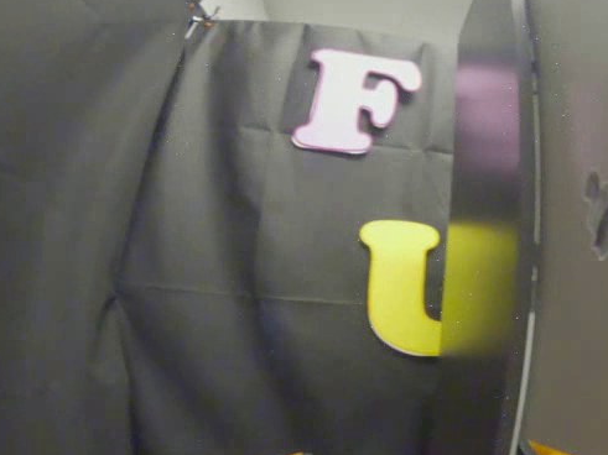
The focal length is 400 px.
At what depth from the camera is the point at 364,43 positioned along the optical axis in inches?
43.65

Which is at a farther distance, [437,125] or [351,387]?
[437,125]

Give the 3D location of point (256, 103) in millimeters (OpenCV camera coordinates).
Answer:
(-143, -384, 1039)

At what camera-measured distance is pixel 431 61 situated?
1105 millimetres

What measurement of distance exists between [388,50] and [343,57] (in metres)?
0.156

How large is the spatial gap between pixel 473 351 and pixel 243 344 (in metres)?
0.609

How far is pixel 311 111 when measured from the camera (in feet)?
3.410

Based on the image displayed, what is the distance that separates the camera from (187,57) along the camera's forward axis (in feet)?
3.542

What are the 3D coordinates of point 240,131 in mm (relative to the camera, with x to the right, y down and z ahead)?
(-175, -285, 1016)

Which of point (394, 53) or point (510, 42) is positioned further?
point (394, 53)

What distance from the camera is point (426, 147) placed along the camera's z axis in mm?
1024

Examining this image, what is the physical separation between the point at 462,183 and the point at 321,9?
2658mm

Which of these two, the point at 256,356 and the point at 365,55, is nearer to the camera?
the point at 256,356

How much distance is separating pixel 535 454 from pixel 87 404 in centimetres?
87.2

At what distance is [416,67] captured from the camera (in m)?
1.093

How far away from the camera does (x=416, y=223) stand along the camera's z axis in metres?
0.969

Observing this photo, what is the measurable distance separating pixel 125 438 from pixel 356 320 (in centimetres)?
66.2

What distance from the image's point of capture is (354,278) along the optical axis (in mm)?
930

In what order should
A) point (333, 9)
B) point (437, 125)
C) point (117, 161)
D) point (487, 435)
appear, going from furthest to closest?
point (333, 9), point (437, 125), point (117, 161), point (487, 435)

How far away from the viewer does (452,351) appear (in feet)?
1.681

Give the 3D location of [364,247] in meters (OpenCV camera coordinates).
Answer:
(0.146, 0.056, 0.949)

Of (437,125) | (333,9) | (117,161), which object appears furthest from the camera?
(333,9)

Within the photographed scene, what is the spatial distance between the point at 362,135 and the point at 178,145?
0.486 meters
